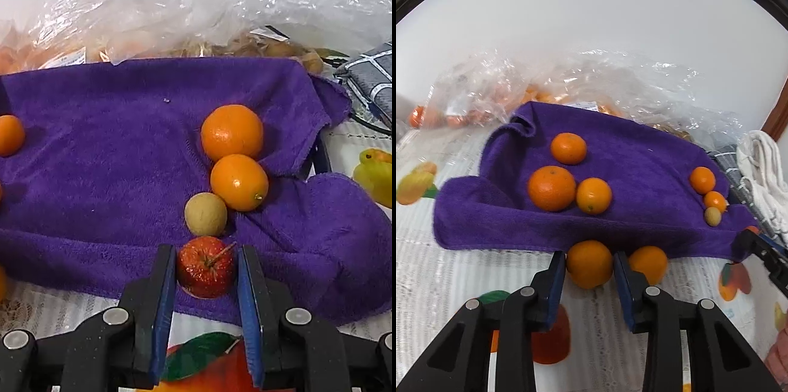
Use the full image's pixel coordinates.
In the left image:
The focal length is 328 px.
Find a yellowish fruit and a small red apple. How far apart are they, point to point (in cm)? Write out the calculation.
Yellowish fruit: pixel (206, 213), depth ≈ 17.2 cm
Small red apple: pixel (206, 266), depth ≈ 10.9 cm
Offset in the image plane ≈ 1.0 cm
Depth offset = 17.2 - 10.9 = 6.3 cm
Distance = sqrt(offset in the image plane^2 + depth offset^2) = sqrt(1.0^2 + 6.3^2) = 6.4 cm
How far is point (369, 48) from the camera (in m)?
0.307
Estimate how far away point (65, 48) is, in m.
0.324
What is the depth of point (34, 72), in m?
0.304
